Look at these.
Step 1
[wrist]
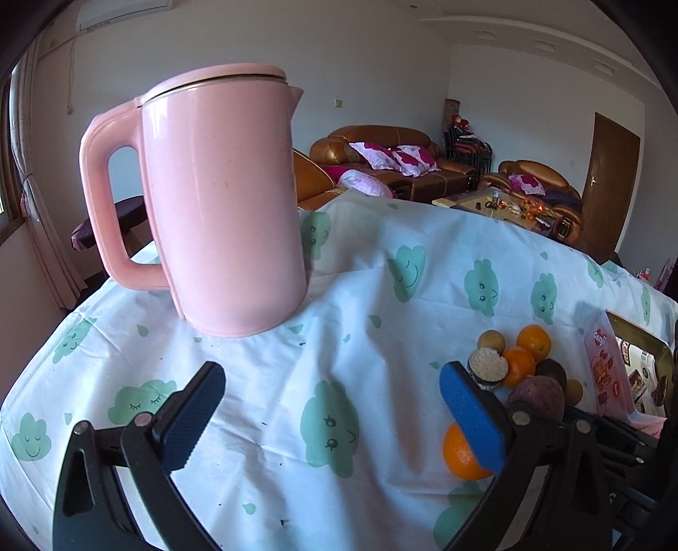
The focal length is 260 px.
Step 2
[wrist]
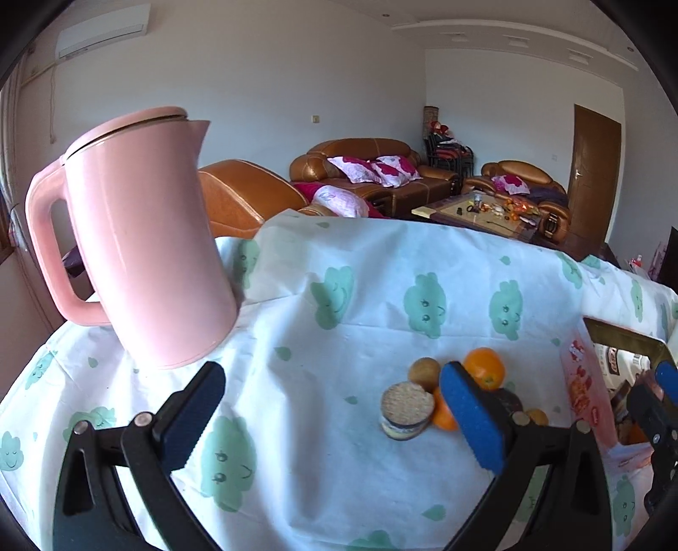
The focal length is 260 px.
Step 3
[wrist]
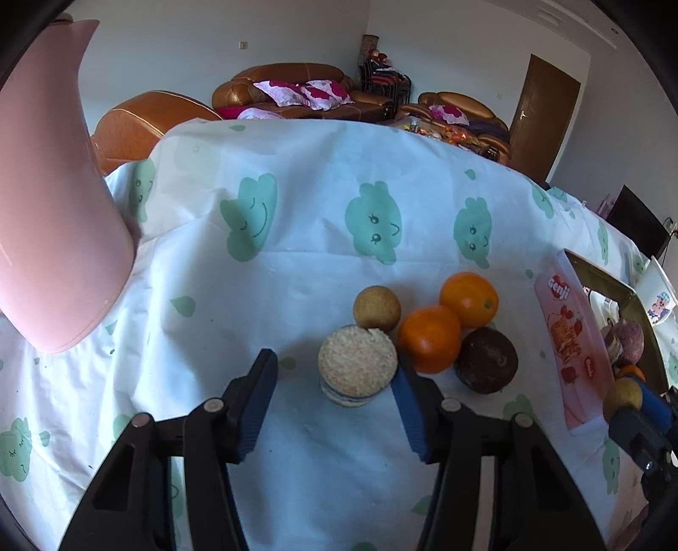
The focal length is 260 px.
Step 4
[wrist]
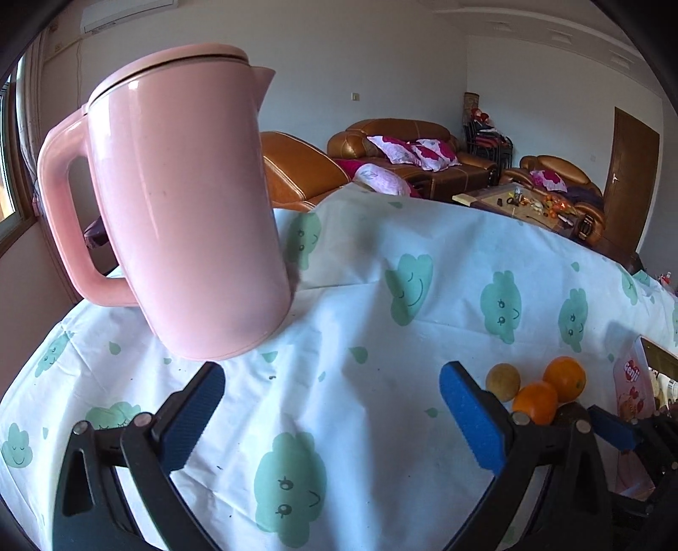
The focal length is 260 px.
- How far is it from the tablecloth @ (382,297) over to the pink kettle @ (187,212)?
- Looks like 14.6 centimeters.
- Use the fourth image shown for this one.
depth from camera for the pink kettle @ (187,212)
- The camera is 12.7 centimeters from the pink kettle @ (187,212).
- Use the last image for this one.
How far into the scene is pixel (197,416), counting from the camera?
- Close to 7.5 centimeters.
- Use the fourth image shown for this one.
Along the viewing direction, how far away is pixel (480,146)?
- That's 292.2 centimeters.
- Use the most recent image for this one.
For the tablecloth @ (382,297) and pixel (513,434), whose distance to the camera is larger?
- The more distant is the tablecloth @ (382,297).
